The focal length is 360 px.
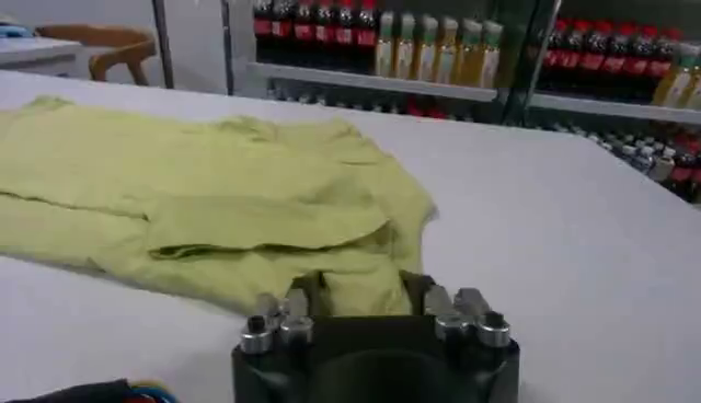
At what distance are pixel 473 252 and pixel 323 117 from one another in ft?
1.16

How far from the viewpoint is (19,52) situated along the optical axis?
83.6 centimetres

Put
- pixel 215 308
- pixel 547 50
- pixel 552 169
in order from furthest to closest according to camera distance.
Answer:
pixel 547 50 → pixel 552 169 → pixel 215 308

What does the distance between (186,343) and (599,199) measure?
41.3cm

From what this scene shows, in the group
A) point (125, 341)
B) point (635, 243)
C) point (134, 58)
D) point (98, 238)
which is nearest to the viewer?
point (125, 341)

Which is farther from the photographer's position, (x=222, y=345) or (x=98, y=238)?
(x=98, y=238)

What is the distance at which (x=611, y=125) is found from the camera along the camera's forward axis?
1435mm

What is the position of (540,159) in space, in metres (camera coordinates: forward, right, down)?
(0.483, 0.249, -0.066)

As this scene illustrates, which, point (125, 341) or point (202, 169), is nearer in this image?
point (125, 341)

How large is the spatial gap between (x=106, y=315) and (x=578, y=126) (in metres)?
1.64

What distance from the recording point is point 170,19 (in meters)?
1.81

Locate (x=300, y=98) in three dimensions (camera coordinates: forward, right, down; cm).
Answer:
(144.1, -21.5, -43.9)

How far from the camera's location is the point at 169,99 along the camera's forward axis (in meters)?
0.58

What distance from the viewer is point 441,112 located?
1397mm

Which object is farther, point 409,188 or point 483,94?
point 483,94

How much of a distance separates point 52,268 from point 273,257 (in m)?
0.14

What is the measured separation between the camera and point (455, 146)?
1.632ft

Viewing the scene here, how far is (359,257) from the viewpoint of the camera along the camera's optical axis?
261 millimetres

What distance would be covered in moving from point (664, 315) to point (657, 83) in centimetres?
136.6

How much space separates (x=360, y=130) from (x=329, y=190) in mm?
212

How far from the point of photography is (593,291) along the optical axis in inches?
10.03

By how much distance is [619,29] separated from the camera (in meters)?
1.19

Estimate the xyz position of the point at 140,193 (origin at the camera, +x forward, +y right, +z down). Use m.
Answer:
(0.313, -0.186, -0.013)
